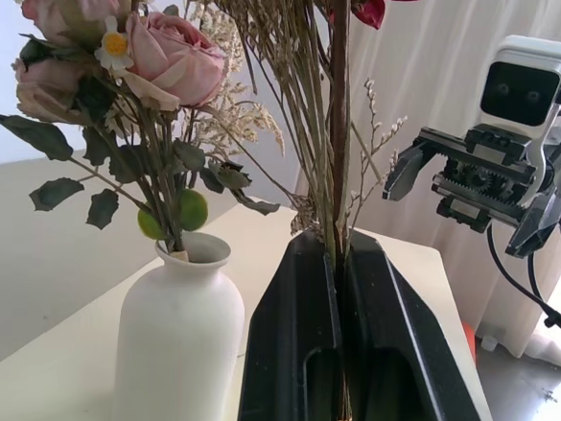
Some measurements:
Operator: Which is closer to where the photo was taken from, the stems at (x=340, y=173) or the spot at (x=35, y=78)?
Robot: the stems at (x=340, y=173)
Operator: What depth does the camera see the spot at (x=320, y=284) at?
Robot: approximately 70 mm
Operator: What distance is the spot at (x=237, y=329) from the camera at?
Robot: approximately 243 mm
